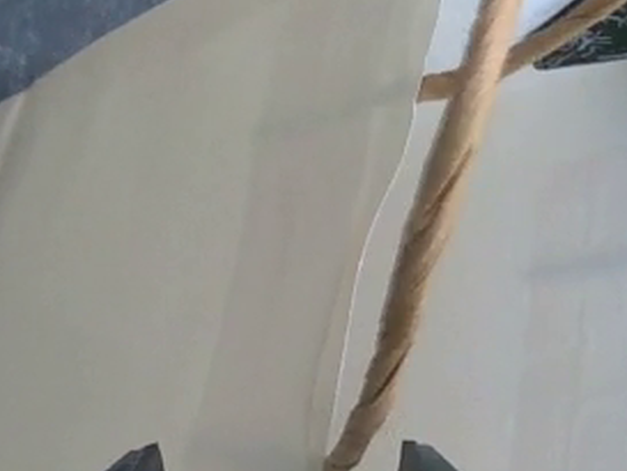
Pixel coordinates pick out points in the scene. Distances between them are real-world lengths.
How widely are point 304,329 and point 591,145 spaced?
5.56 inches

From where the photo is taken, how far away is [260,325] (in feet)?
0.641

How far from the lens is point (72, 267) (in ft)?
0.908

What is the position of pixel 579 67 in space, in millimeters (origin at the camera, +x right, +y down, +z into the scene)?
(82, -51, 289)

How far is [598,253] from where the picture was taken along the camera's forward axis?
10.94 inches

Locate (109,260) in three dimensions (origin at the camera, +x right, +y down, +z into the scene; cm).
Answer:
(-5.9, 0.7, 26.0)

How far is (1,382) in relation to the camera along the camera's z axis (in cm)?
27.8

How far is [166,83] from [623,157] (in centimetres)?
14.3

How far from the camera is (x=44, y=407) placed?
9.76 inches

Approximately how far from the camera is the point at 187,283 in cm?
22.4

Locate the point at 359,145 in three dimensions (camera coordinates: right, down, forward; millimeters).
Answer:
(9, -18, 192)

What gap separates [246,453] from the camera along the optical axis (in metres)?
0.184

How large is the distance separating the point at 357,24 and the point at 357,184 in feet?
0.139

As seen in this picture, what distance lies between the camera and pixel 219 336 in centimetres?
20.5

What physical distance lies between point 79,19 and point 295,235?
29.8 cm

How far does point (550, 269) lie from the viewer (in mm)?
269
